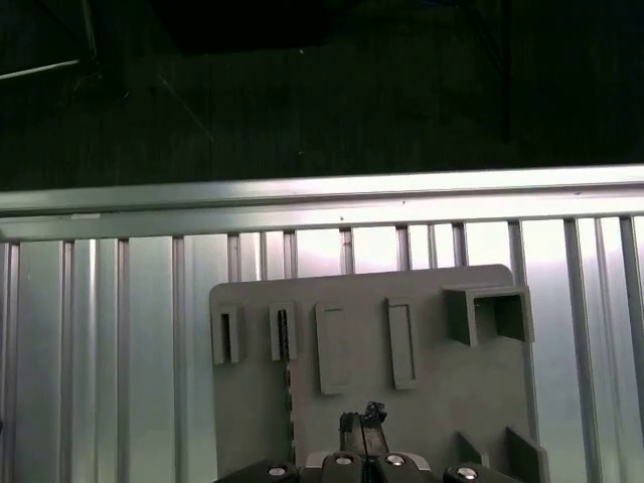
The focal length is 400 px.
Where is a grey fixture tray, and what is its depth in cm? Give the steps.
Pixel: (426, 342)
Edges: (215, 387), (524, 373)
Size in the image = sqrt((524 - 215)**2 + (387 - 373)**2) = 309 px
Actual size ~ 21.1 cm
Distance = focal length * actual size / size in the image = 400 * 21.1 / 309 = 27.3 cm
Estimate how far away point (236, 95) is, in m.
1.102
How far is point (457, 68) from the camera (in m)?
1.104
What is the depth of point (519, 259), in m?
0.282
